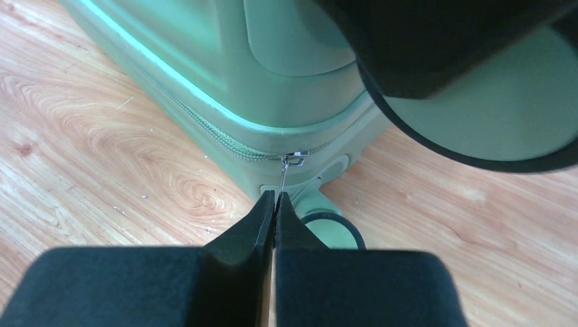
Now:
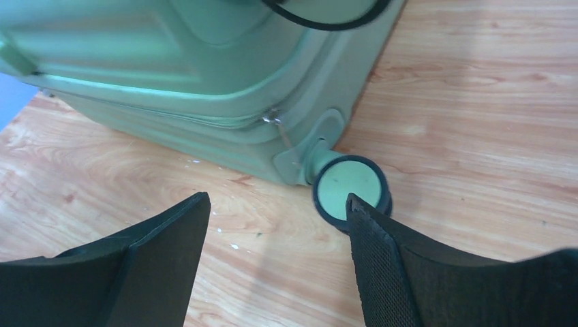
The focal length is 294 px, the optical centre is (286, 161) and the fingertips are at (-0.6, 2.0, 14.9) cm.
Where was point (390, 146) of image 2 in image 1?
[450, 206]
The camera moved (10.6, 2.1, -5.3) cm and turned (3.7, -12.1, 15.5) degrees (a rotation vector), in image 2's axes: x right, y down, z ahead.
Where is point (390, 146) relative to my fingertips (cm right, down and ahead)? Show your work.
In image 1: (450, 206)
Lens distortion: small
Without the rotation = (450, 206) rotated by (-3.7, 12.1, -15.5) degrees = (556, 172)
Parallax in x = 556 − 390 = 166 px
Pixels from centre = 556 − 286 = 270 px
Depth = (focal length × move right − pixels from centre × move ahead) / parallax = (294 × 10.6 − 270 × (-5.3)) / 166 = (3116.4 − (-1431)) / 166 = 4547.4 / 166 = 27.4 cm
Right of the camera = (x − centre x) × depth / focal length = (390 − 286) × 27.4 / 294 = 9.7 cm
Down from the camera = (y − centre y) × depth / focal length = (146 − 161) × 27.4 / 294 = -1.4 cm
Offset = (right, down, depth) − fingertips = (9.7, -1.4, 27.4) − (-0.6, 2.0, 14.9) = (10.3, -3.4, 12.5) cm
Between the fingers? no
